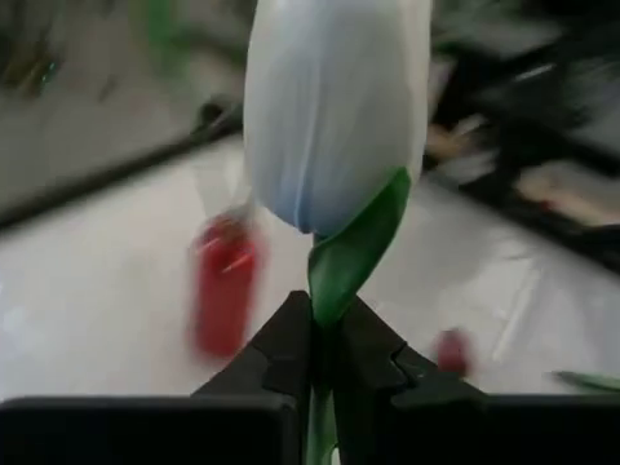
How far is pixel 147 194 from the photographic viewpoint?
0.517 meters

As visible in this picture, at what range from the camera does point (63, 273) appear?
1.307 feet

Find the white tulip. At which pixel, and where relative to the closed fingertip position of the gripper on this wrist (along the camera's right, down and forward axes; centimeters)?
(336, 110), offset (0.4, -4.5, -2.2)

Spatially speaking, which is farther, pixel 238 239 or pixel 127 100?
pixel 127 100

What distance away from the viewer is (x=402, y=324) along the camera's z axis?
17.86 inches

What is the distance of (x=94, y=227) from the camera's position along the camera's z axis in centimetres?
45.3

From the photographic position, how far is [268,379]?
6.2 centimetres

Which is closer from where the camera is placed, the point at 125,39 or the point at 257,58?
the point at 257,58

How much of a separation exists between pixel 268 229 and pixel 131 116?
227.8 centimetres

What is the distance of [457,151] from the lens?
76.4 cm

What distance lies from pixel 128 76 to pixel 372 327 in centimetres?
322.6

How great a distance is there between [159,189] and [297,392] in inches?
20.34

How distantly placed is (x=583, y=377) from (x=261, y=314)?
1.119 ft

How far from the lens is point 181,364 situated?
35.8cm

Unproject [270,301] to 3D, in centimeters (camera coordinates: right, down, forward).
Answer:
(-4.2, 7.2, 43.5)

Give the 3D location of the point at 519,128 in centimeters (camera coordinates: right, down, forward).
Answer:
(28.1, -14.0, 58.4)

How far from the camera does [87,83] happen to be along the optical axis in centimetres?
263.2

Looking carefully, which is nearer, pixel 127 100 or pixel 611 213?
pixel 611 213
